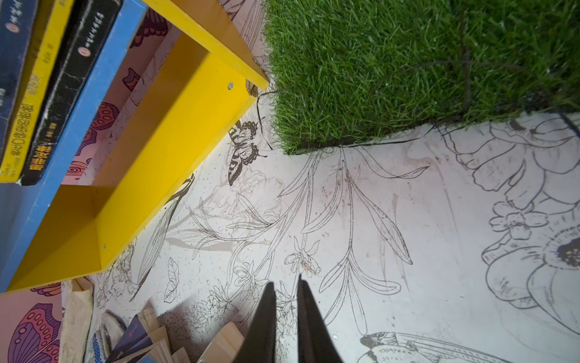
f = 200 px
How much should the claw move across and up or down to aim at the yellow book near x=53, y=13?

The lateral and vertical move bringing the gripper in line with the yellow book near x=53, y=13 is 13.8 cm to the left and 11.5 cm up.

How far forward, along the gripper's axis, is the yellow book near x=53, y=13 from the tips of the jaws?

Counting only the direction the gripper points, the yellow book near x=53, y=13 is ahead of the jaw tips by 9.1 cm.

